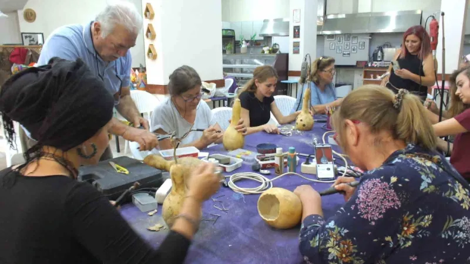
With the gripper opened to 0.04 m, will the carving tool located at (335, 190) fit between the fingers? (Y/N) Y
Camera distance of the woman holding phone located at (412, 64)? around 3.47 m
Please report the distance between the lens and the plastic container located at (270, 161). around 2.09 m
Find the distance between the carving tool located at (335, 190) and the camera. around 1.67 m
